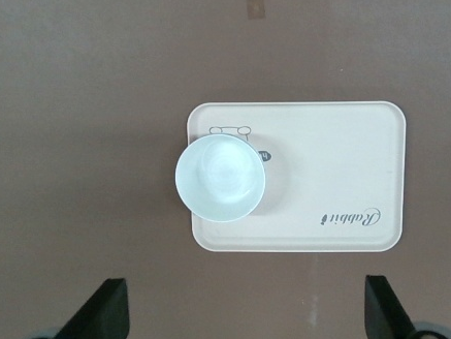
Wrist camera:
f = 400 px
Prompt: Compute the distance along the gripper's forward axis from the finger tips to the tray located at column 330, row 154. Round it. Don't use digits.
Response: Sixteen inches.

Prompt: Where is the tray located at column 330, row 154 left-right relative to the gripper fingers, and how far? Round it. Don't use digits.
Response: Four inches to the right.

